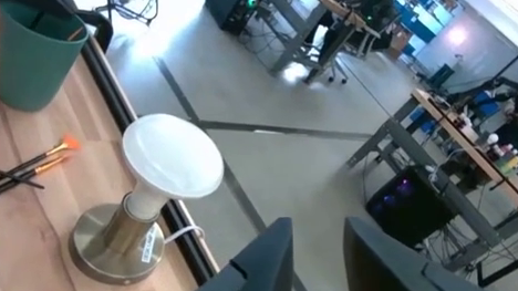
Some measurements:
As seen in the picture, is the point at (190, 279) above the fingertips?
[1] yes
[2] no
2

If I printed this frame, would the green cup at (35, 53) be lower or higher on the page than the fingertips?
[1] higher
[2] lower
1

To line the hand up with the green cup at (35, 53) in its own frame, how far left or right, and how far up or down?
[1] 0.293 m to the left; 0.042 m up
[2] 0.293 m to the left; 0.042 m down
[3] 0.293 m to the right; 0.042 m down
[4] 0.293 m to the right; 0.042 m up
1

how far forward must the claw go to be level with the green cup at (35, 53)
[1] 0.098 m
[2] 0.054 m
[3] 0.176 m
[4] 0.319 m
4

